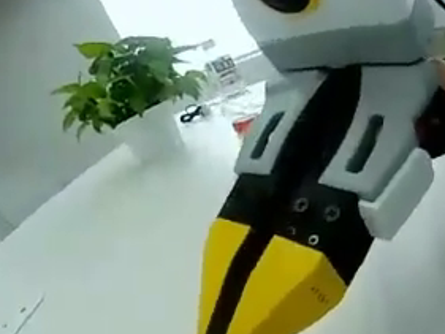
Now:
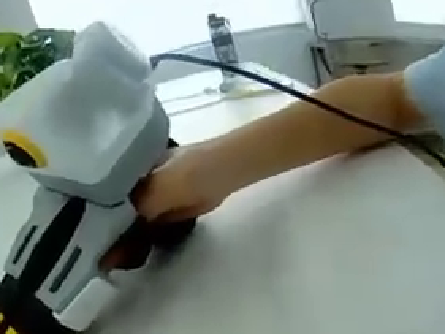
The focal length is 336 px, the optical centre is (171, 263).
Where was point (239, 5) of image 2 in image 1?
hidden
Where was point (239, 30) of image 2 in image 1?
hidden
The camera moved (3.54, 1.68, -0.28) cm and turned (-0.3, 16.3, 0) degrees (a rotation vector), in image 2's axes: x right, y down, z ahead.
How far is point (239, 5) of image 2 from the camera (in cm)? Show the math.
Match in image 1: hidden, so can't triangulate
Depth by eye ≈ 157.4 cm
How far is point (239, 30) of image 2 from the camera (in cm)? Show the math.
Match in image 1: hidden, so can't triangulate
Depth by eye ≈ 167.3 cm
